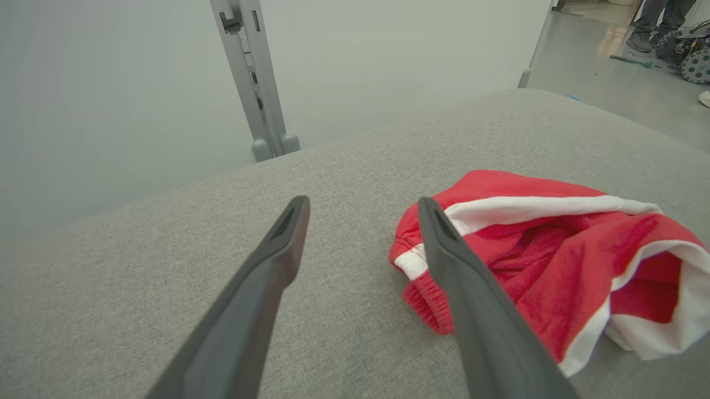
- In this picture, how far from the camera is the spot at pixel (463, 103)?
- approx. 494 mm
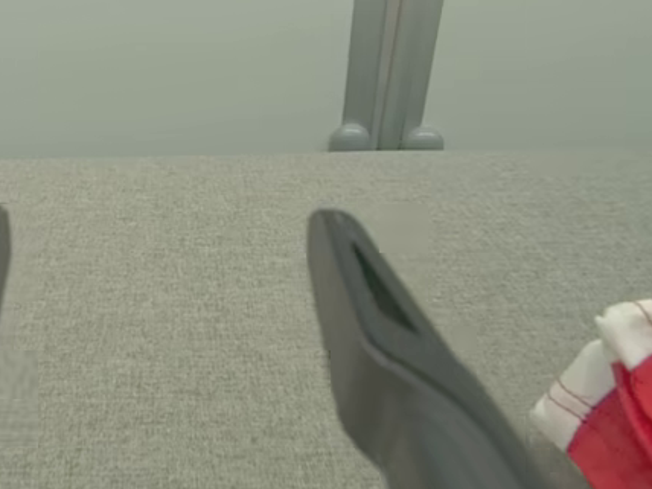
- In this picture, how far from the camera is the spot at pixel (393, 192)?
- approx. 403 mm
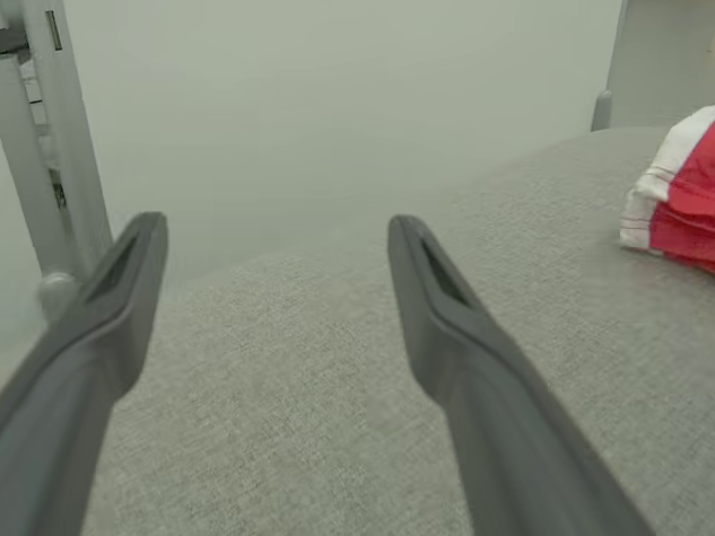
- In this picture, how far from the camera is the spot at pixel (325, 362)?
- approx. 253 mm
